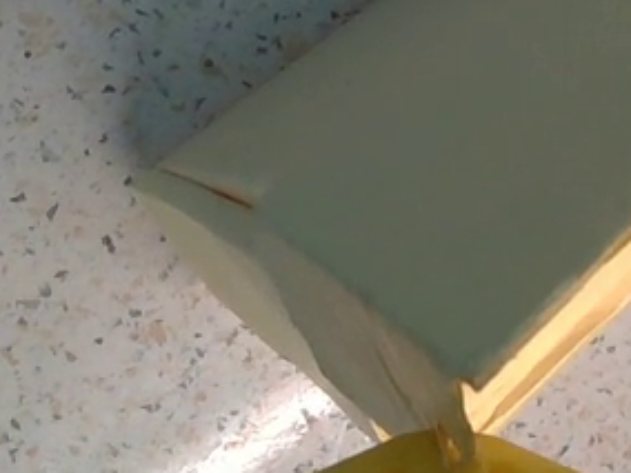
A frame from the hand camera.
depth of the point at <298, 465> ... 233 millimeters.
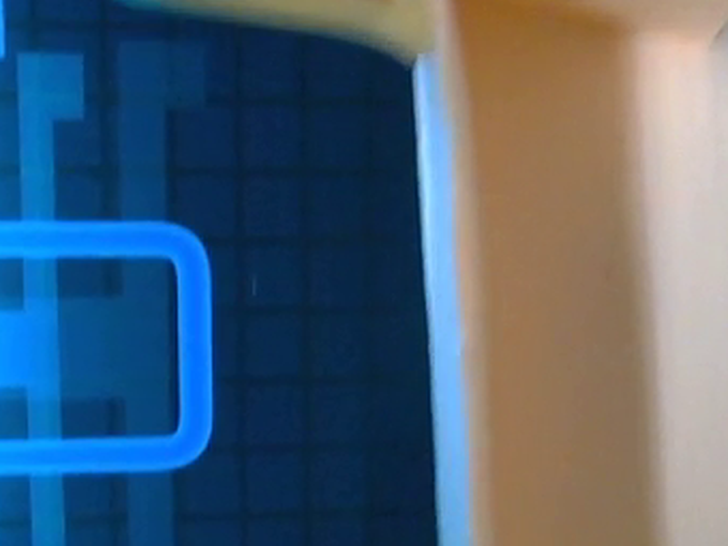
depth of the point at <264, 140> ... 455 millimeters.
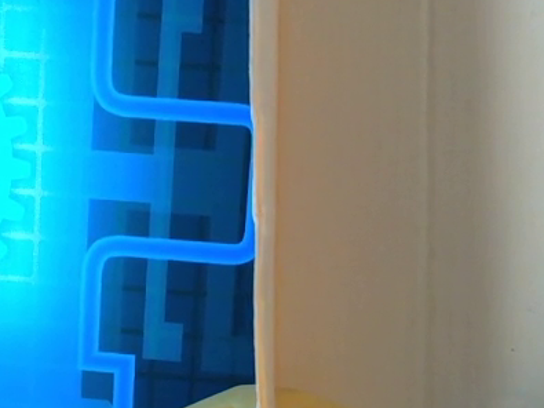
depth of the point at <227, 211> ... 447 millimeters.
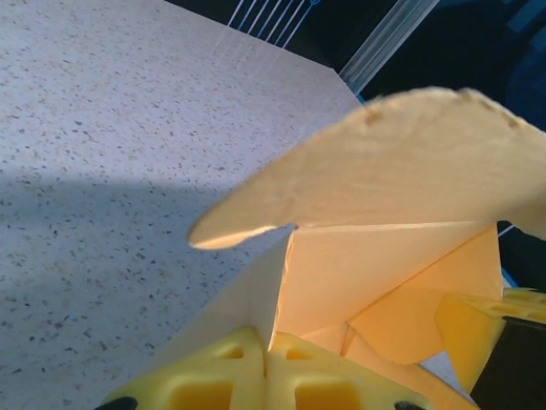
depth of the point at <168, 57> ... 399 millimeters.
